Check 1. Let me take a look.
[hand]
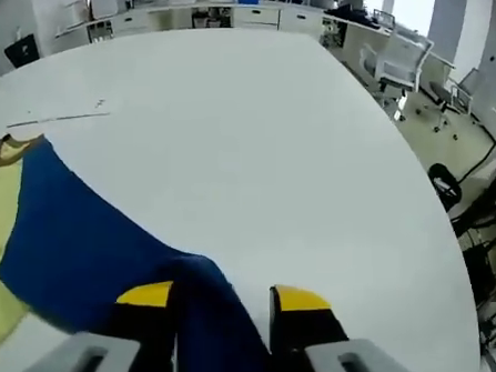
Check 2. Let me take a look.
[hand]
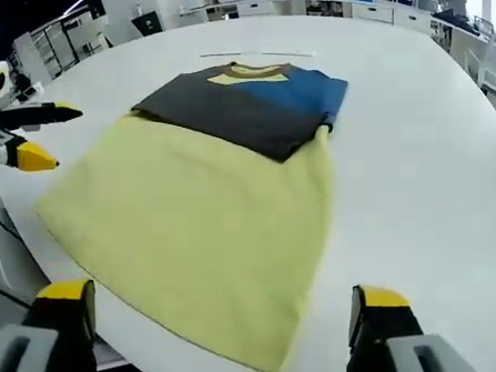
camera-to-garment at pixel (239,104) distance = 0.320 metres
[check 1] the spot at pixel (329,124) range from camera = 0.302 metres
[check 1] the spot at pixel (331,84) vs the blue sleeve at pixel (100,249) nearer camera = The blue sleeve at pixel (100,249)
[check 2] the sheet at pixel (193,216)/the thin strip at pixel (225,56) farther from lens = The thin strip
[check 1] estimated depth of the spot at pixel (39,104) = 0.328 metres
